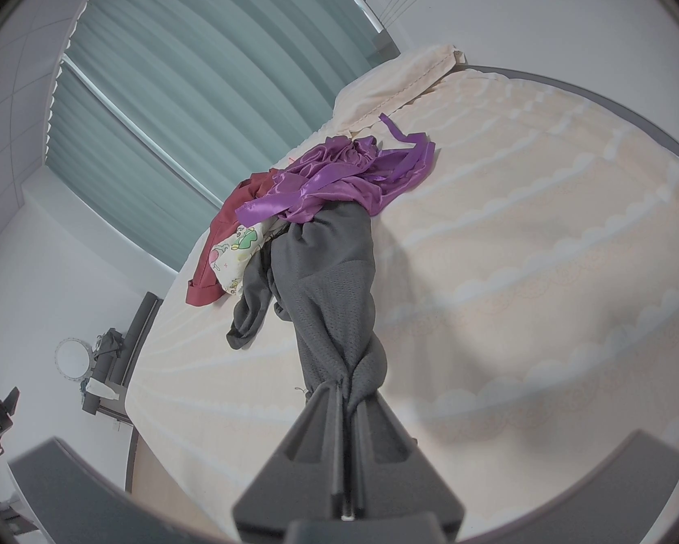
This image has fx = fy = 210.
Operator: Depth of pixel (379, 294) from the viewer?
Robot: 0.198 m
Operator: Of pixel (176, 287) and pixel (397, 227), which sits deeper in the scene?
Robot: pixel (176, 287)
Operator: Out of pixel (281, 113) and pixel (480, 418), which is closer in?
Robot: pixel (480, 418)
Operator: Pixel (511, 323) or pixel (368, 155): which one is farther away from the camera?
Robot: pixel (368, 155)
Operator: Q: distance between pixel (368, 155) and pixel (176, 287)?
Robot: 1.382 m
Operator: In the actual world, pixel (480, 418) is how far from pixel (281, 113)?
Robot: 1.692 m
